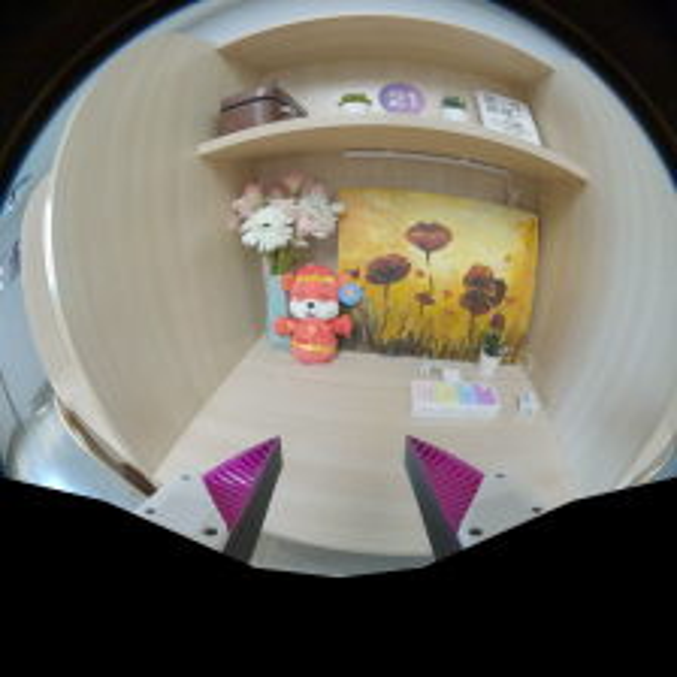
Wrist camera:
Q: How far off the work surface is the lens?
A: The camera is 37.1cm above the work surface.
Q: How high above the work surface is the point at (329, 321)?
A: Measured up from the work surface, the point at (329, 321) is at 10.4cm.
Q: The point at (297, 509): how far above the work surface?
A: The point at (297, 509) is 0.0cm above the work surface.
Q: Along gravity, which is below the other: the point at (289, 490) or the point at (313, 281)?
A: The one that's lower is the point at (289, 490).
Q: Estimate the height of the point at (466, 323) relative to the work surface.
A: Relative to the work surface, the height of the point at (466, 323) is 10.2cm.
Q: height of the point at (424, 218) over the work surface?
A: Measured up from the work surface, the point at (424, 218) is at 33.5cm.
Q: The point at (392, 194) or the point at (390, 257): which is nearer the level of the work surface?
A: Of the point at (392, 194) and the point at (390, 257), the point at (390, 257) is lower.
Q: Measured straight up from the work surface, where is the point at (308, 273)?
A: Relative to the work surface, the height of the point at (308, 273) is 20.9cm.
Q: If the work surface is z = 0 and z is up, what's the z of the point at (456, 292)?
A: The point at (456, 292) is 17.4cm above the work surface.
